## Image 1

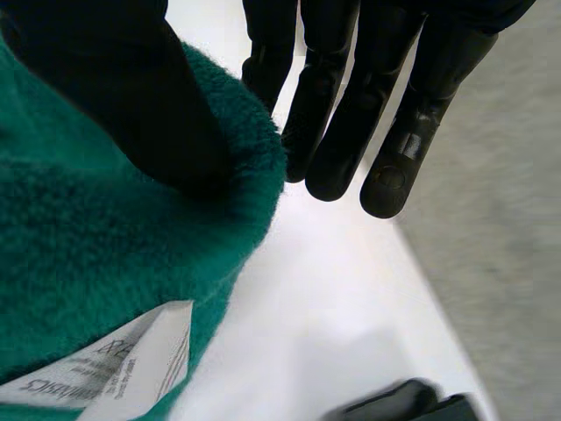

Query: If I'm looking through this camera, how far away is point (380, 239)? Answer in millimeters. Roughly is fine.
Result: 462 millimeters.
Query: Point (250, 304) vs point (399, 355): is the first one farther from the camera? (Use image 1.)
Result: No.
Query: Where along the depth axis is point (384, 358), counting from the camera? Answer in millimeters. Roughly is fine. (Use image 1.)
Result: 367 millimeters.
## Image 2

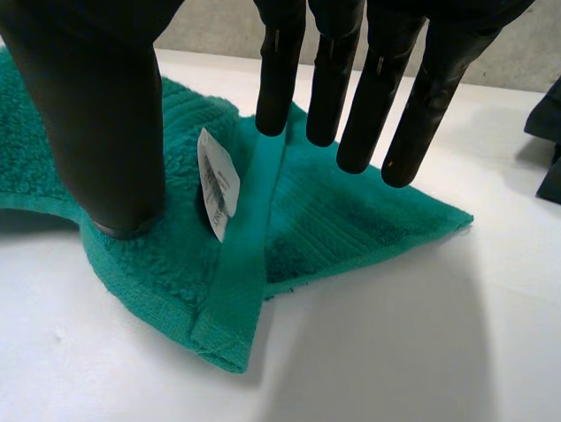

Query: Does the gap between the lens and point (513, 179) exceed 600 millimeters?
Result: No.
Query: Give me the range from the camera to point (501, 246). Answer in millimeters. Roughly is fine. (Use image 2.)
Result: 179 millimeters.
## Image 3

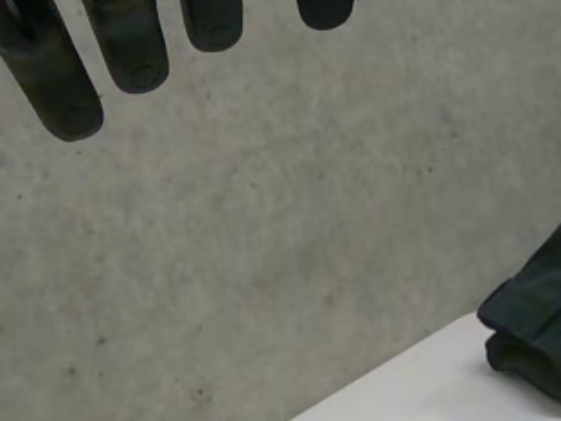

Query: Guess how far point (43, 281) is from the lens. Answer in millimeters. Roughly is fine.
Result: 664 millimeters.
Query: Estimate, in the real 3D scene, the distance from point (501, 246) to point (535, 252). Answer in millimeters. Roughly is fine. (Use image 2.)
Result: 16 millimeters.
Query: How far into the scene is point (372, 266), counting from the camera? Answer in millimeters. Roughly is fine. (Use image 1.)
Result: 423 millimeters.
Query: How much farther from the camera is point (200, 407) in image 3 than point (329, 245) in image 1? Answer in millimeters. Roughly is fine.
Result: 343 millimeters.
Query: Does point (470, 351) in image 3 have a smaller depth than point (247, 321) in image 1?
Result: No.
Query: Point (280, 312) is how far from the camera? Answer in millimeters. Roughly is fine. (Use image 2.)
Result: 141 millimeters.
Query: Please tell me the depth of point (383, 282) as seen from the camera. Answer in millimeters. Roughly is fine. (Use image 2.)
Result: 154 millimeters.
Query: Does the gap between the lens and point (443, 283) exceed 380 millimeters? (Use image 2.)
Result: No.
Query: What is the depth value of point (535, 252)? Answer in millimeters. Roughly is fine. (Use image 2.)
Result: 176 millimeters.
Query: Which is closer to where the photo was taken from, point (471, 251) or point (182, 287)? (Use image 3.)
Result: Point (182, 287).
